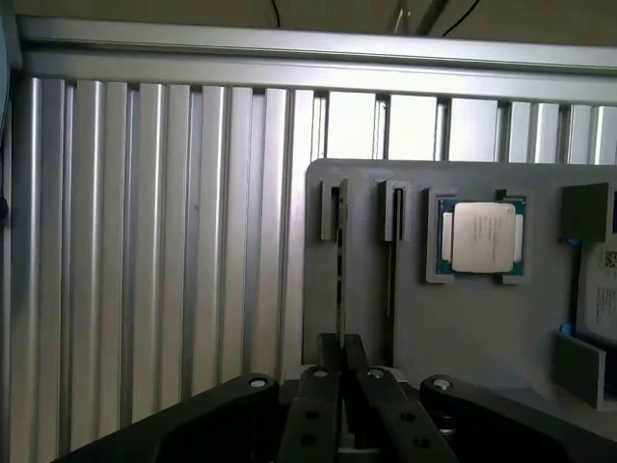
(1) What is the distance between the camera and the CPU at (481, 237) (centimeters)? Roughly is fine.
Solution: 23 cm
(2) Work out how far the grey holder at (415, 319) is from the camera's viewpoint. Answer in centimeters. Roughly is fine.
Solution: 24 cm
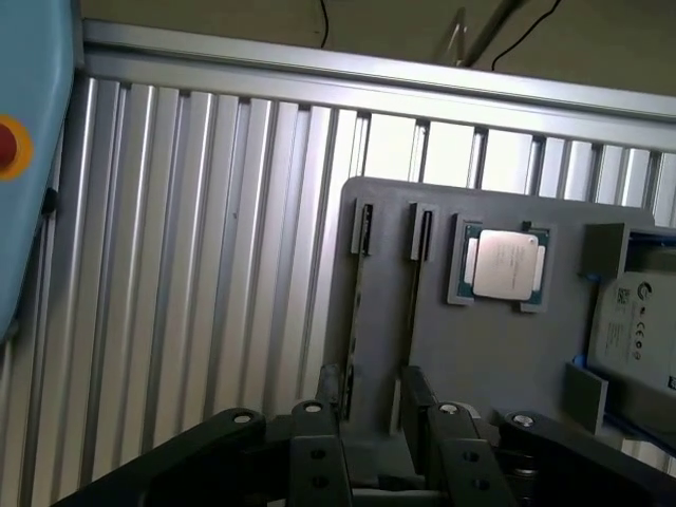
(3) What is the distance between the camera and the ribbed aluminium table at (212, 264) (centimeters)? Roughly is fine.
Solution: 28 cm
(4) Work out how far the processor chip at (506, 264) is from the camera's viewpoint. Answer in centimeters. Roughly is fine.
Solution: 26 cm
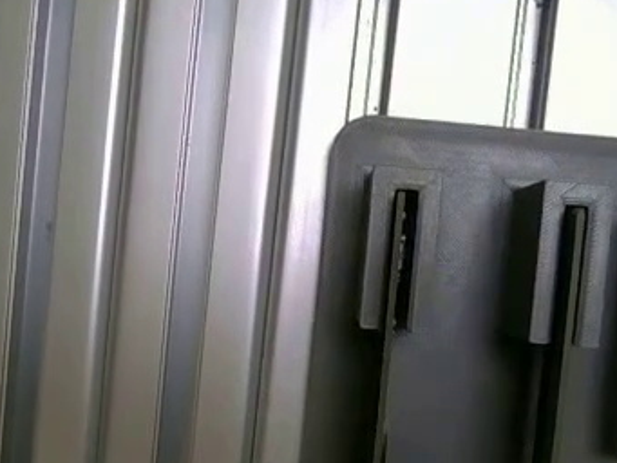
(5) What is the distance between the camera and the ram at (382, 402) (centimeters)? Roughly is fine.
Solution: 15 cm
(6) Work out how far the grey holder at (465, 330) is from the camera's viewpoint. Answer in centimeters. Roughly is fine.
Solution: 17 cm
